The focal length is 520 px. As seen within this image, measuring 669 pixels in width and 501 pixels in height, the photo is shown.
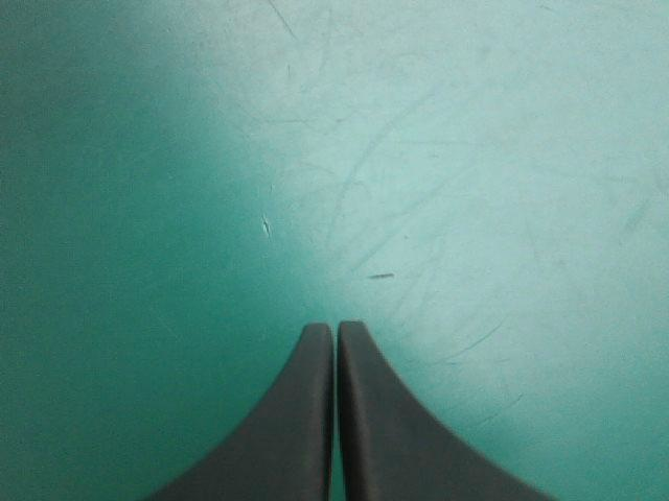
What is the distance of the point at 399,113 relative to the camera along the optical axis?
8.67 inches

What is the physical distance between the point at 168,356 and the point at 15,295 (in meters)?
0.071

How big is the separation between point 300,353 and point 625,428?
14.8 cm

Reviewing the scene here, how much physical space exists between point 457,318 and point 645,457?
0.257 feet

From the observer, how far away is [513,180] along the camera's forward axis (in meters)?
0.209

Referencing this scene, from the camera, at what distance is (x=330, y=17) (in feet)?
0.766

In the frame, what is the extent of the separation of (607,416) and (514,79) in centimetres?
13.6

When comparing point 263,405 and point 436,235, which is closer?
point 263,405

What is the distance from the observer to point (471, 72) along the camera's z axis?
221 millimetres

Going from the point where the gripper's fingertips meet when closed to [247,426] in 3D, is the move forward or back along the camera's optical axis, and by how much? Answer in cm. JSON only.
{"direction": "back", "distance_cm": 4.4}

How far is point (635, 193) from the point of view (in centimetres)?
20.4

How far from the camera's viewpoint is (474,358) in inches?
7.69

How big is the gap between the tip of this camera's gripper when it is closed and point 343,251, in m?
0.091

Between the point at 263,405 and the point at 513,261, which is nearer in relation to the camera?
the point at 263,405

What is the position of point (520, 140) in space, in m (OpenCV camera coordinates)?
(0.078, -0.035, 0.213)

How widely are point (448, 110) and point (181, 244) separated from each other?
0.412 ft

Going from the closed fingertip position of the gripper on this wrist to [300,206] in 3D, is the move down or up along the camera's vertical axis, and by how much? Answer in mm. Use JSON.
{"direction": "up", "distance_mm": 39}

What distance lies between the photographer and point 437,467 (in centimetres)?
6.4

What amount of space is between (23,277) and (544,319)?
210 millimetres

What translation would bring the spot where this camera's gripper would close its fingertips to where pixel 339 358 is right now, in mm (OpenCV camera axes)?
(0, -5, -18)

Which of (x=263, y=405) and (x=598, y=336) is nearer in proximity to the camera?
(x=263, y=405)

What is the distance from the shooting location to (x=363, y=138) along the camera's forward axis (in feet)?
0.719

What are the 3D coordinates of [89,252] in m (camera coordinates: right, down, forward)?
(-0.101, 0.011, 0.218)

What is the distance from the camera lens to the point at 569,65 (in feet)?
0.715

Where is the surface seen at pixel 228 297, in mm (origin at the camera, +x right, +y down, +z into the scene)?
(-41, 30, 208)
